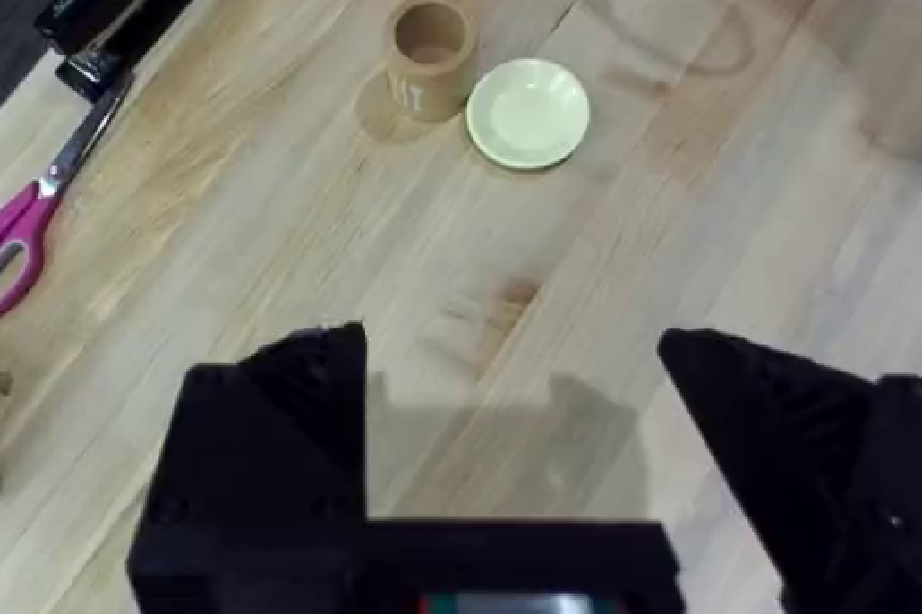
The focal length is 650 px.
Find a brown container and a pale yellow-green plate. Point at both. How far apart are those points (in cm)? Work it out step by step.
Brown container: at (430, 33), depth ≈ 42.5 cm
Pale yellow-green plate: at (529, 106), depth ≈ 43.7 cm
Gap across the image ≈ 8.0 cm
Depth gap = 43.7 - 42.5 = 1.2 cm
Distance = √(gap across the image² + depth gap²) = √(8.0² + 1.2²) = 8.1 cm
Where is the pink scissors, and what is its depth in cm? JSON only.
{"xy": [11, 230], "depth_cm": 45.2}
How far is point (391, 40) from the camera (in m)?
0.40
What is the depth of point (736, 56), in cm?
43.5
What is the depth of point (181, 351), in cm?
43.0
